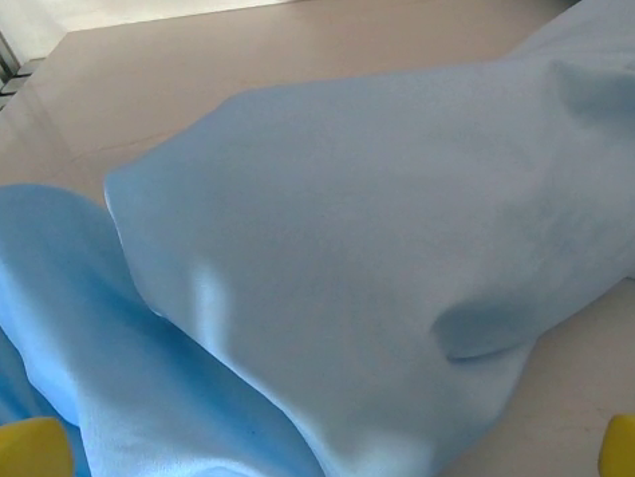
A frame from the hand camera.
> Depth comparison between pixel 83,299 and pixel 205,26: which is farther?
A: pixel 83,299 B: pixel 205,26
B: pixel 205,26
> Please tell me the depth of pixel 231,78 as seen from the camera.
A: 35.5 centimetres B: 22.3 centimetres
A: 35.5 centimetres
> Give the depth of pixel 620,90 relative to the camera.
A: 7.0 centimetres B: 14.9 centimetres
B: 14.9 centimetres
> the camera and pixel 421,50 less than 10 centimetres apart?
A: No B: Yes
A: No
